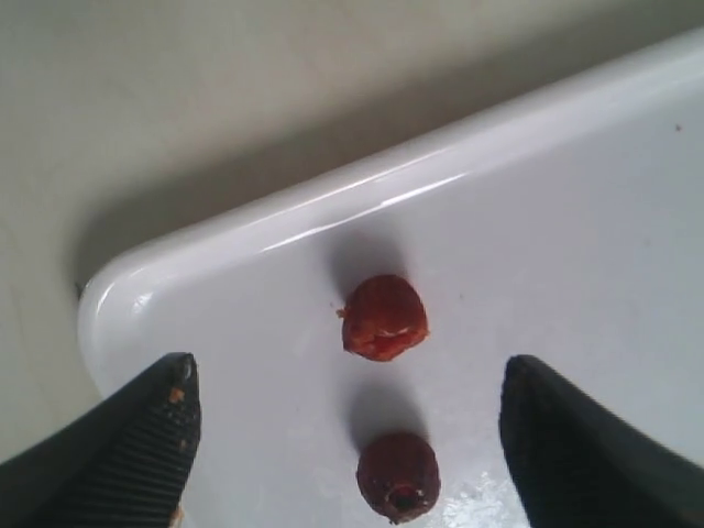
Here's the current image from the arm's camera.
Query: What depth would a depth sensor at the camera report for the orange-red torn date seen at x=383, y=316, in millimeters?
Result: Close to 162 mm.
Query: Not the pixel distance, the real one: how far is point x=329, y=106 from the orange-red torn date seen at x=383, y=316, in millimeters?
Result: That's roughly 66 mm.
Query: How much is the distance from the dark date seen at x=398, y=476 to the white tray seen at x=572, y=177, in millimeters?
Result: Around 111 mm, point to point.
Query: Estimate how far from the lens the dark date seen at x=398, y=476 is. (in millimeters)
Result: Maybe 179 mm.
